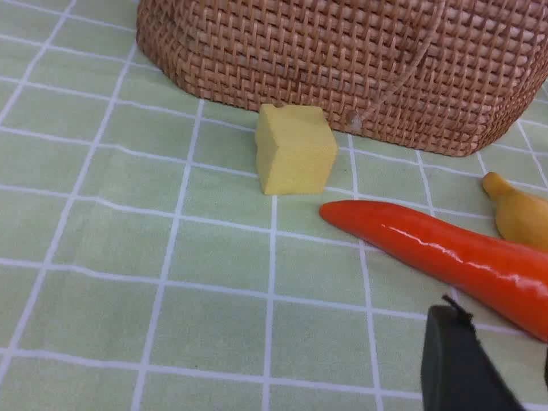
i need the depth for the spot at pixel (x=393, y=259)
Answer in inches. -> 10.5 inches
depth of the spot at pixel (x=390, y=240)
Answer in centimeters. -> 24.8 centimeters
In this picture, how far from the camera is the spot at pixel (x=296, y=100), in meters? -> 0.300 meters
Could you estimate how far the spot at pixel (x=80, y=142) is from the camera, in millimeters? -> 271 millimeters
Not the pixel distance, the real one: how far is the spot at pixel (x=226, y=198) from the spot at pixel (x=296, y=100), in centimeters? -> 7.6 centimeters
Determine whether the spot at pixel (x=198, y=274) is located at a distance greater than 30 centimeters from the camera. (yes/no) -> No
